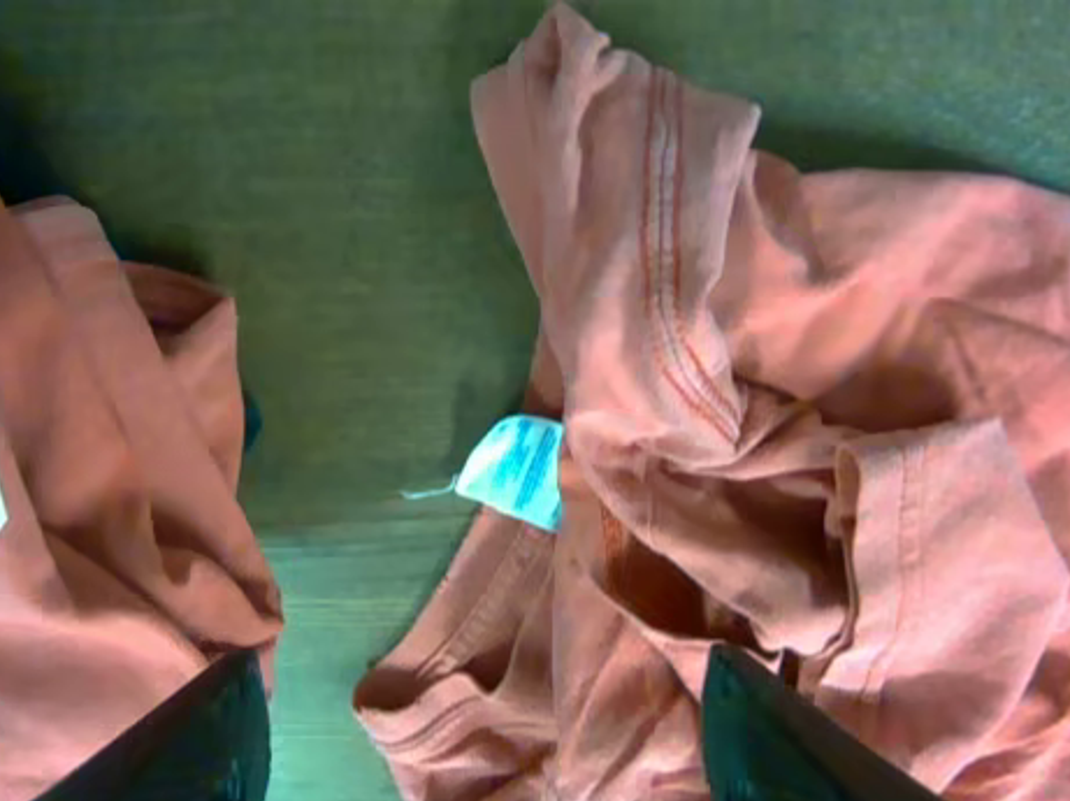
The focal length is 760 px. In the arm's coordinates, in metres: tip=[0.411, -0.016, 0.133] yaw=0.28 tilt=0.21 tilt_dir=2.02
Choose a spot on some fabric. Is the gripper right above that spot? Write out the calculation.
Fabric: pixel (883, 370)
Where the gripper would land: (505, 418)
Error right in the image ~ 0.106 m
Error up in the image ~ 0.018 m
Image right, in the arm's axes = (cos(yaw), sin(yaw)) = (cos(0.28), sin(0.28)) = (0.961, 0.276)
Image up, in the arm's axes = (-sin(yaw), cos(yaw)) = (-0.276, 0.961)
Move = error right * image right + error up * image up = 0.106 * (0.961, 0.276) + 0.018 * (-0.276, 0.961) = (0.097, 0.047) m
Goal = tip + move = (0.411, -0.016) + (0.097, 0.047) = (0.508, 0.031) m
Distance to move = sqrt(0.097**2 + 0.047**2) = 0.108 m
Lined up (within 0.02 m)? 0.108 >= 0.02, so no
